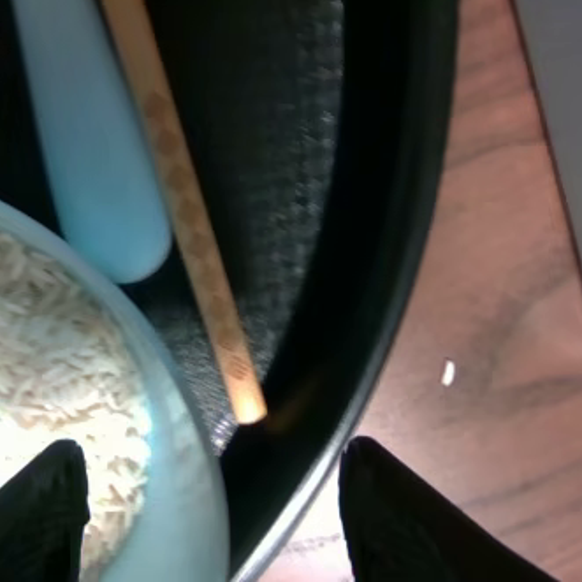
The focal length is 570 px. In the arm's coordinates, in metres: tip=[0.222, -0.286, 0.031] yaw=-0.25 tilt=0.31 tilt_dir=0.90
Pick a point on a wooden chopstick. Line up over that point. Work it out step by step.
Wooden chopstick: at (229, 329)
Spot straight below the gripper: (191, 388)
Gap right in the image ≈ 0.008 m
Gap up in the image ≈ 0.014 m
Image right, in the arm's axes = (cos(yaw), sin(yaw)) = (cos(-0.25), sin(-0.25)) = (0.969, -0.247)
Image up, in the arm's axes = (-sin(yaw), cos(yaw)) = (0.247, 0.969)
Move = gap right · image right + gap up · image up = 0.008 · (0.969, -0.247) + 0.014 · (0.247, 0.969) = (0.011, 0.012) m
New position = tip + move = (0.222, -0.286) + (0.011, 0.012) = (0.233, -0.274) m
Length of the move = √(0.011² + 0.012²) = 0.016 m
Lined up already (within 0.02 m)? 0.016 < 0.02, so yes
